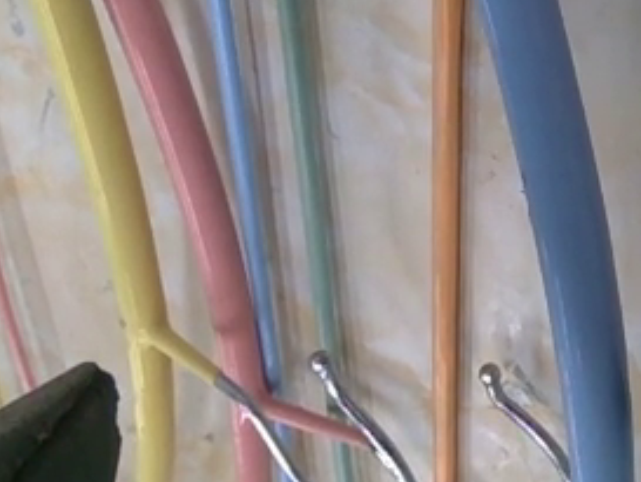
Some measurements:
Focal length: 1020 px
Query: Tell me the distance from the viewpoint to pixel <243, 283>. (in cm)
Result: About 23.5 centimeters from the camera.
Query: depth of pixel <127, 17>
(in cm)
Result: The camera is 20.4 centimeters from pixel <127, 17>.
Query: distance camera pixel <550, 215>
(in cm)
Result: Roughly 13.4 centimeters.
